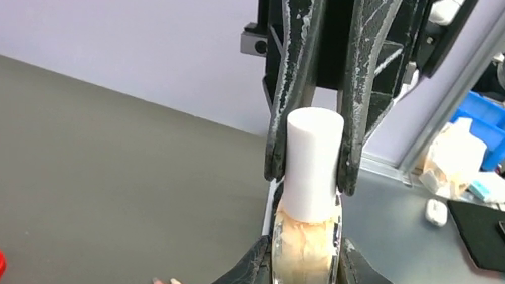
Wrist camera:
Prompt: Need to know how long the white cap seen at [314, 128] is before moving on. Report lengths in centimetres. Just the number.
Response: 3.2

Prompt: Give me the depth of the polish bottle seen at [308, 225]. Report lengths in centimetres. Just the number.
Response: 11.2

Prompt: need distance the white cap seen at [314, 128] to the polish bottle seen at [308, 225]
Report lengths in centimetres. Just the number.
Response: 2.8

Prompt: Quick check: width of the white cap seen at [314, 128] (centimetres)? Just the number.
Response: 1.4

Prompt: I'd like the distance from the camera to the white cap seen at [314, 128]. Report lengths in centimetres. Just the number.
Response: 10.1

